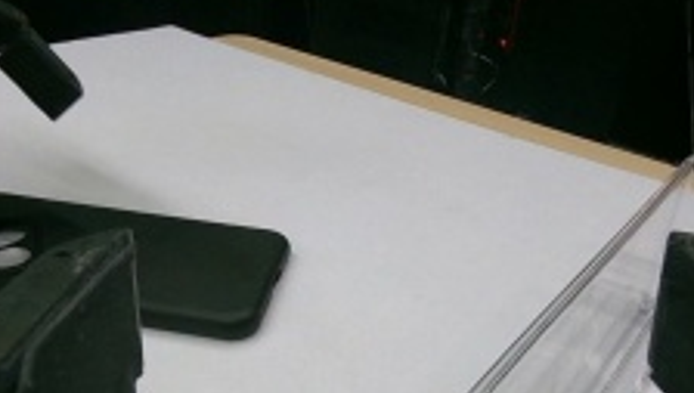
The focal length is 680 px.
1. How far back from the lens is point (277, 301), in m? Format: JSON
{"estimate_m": 0.298}
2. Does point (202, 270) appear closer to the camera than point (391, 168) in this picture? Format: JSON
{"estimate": true}
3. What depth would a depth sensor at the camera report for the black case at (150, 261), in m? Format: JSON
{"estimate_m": 0.301}
